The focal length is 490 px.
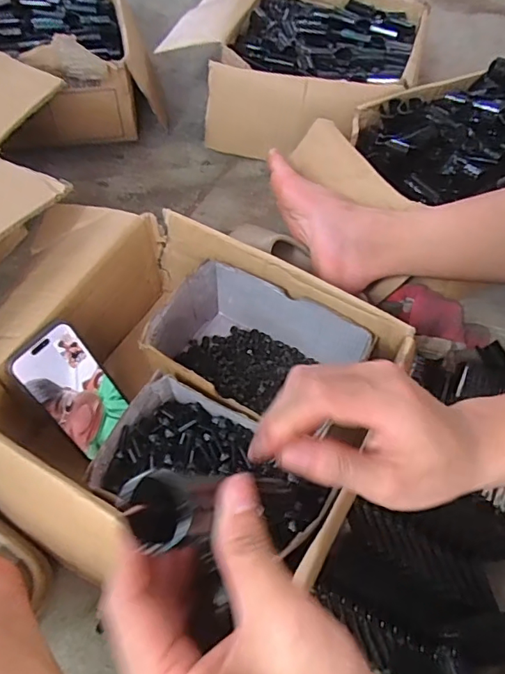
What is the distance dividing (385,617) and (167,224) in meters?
0.455

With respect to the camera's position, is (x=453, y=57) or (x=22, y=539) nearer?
(x=22, y=539)

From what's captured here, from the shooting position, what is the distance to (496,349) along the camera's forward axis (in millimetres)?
636

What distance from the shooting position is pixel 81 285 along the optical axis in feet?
1.664

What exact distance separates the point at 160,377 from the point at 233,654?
318 mm

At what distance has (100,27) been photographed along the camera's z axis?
85.9 cm

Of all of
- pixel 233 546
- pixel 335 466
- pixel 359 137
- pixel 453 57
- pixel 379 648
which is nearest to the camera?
pixel 233 546

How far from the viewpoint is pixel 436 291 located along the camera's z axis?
0.676 meters

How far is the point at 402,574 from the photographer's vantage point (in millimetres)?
456

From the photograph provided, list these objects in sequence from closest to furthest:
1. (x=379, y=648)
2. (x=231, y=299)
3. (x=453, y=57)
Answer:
(x=379, y=648) < (x=231, y=299) < (x=453, y=57)

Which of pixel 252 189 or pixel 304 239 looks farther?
pixel 252 189

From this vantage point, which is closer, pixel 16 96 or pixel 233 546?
pixel 233 546

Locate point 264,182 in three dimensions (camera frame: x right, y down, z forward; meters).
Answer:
(0.019, -0.252, 0.804)

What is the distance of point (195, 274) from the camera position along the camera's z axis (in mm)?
551

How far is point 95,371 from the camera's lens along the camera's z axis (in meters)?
0.504

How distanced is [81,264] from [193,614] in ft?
1.273

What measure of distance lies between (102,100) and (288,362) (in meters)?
0.526

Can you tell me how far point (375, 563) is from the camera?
458mm

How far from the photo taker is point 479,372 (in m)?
0.626

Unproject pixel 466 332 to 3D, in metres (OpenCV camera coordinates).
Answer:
(0.279, -0.006, 0.642)

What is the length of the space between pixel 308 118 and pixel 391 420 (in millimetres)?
640

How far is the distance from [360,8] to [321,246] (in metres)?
0.592

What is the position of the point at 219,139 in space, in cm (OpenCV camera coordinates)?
(-5.5, -33.0, 82.7)
